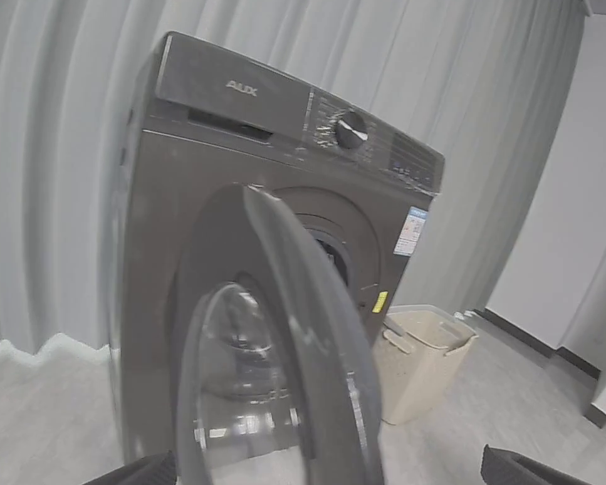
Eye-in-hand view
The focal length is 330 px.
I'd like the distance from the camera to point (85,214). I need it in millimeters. 798 millimeters
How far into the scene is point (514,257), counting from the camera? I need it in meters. 2.421 meters
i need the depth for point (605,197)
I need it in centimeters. 190.3 centimeters
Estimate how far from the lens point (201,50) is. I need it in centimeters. 37.6 centimeters
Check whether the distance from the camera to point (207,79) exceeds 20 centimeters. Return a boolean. true
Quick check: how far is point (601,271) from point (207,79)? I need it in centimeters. 293.6 centimeters
